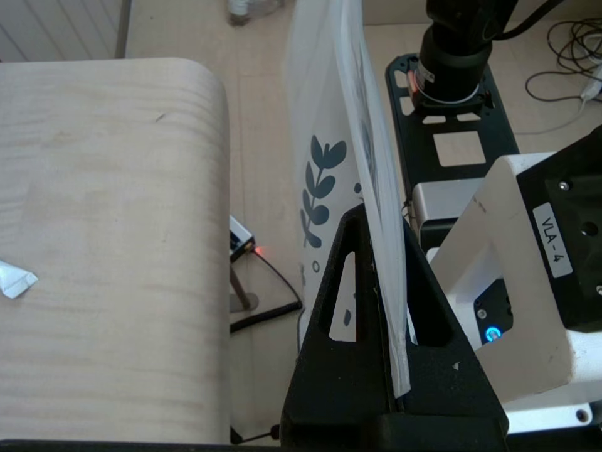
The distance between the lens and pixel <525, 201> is 22.1 cm.
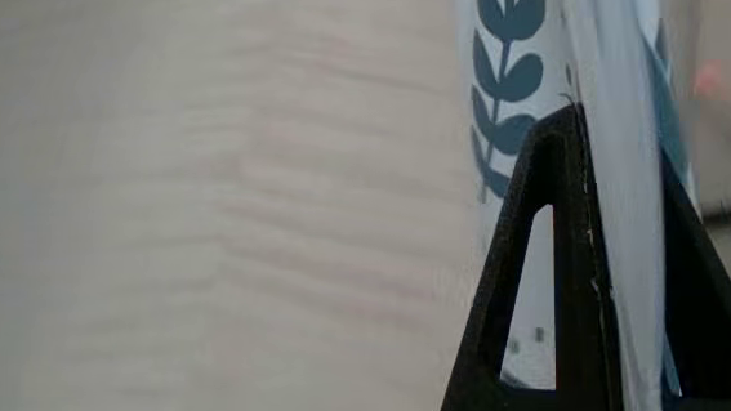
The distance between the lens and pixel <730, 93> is 97.0 cm.
